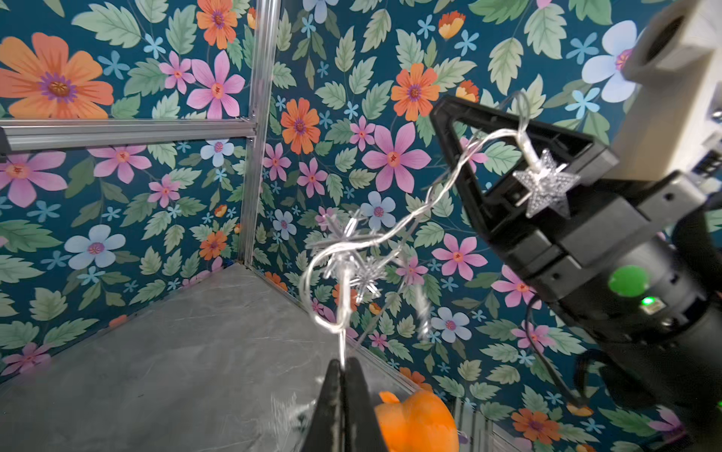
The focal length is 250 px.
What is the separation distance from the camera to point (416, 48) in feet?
1.421

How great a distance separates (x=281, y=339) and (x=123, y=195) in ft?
1.455

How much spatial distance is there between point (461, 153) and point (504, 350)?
563 mm

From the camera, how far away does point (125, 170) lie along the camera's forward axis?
470mm

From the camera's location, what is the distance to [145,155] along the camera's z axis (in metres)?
0.489

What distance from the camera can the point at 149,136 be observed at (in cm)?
45.6

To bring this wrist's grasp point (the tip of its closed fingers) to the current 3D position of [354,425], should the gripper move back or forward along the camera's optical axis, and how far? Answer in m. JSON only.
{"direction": "back", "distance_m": 0.034}

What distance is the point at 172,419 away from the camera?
45.0cm

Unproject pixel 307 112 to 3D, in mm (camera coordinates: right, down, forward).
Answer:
(-94, -246, 577)

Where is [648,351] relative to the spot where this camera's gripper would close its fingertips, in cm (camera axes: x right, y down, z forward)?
(14.9, 0.7, 3.0)

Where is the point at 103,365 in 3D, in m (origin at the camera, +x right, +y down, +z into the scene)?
(-0.473, 0.248, 0.485)

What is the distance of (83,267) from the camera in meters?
0.482

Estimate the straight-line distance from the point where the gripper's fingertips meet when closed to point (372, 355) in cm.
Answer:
68.1

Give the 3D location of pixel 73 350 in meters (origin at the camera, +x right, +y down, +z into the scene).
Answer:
(-0.536, 0.223, 0.490)

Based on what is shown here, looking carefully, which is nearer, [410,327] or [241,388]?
[241,388]

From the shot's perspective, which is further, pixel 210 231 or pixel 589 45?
pixel 210 231

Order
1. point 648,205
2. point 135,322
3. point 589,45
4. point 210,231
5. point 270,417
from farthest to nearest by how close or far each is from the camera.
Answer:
point 210,231 > point 135,322 > point 270,417 > point 589,45 > point 648,205

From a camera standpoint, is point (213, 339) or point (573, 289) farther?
point (213, 339)

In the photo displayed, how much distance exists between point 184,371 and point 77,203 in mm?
352

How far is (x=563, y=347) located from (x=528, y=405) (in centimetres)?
18.0

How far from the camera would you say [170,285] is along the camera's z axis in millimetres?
674

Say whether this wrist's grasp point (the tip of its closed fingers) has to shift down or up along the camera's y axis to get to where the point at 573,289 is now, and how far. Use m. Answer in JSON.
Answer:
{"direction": "up", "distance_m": 0.021}

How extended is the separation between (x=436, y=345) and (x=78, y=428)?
692mm

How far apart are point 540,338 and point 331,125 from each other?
0.588 m

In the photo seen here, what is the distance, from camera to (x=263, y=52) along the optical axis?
567 mm

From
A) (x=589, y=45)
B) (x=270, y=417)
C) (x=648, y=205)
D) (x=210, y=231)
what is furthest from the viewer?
(x=210, y=231)

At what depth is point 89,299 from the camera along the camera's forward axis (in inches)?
20.32
